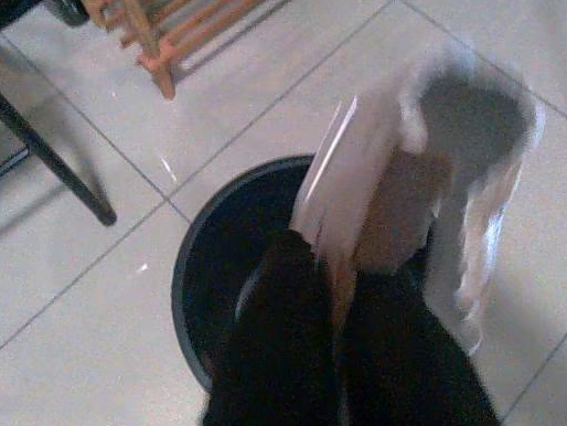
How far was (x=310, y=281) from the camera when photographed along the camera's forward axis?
6.6 cm

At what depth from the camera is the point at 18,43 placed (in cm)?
76.9

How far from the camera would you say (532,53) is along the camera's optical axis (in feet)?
2.474

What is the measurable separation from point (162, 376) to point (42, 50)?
58.0cm

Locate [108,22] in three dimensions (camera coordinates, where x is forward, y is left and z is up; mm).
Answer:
(734, 286, 312)

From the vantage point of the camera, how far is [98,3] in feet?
2.354

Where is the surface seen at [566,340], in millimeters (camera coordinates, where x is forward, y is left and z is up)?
(605, -388, -175)

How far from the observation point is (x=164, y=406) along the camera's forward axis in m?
0.591

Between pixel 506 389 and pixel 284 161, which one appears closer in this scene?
pixel 284 161

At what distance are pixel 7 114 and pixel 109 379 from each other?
358mm

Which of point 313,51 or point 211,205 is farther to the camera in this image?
point 313,51

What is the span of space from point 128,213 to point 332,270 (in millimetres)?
650

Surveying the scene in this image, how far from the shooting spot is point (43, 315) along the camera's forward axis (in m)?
0.631

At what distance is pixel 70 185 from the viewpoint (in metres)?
0.577

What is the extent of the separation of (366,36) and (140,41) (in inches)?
14.95

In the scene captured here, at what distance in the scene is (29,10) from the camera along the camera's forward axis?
0.785m

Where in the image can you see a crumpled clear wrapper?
(416, 172)

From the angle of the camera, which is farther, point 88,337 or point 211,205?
point 88,337
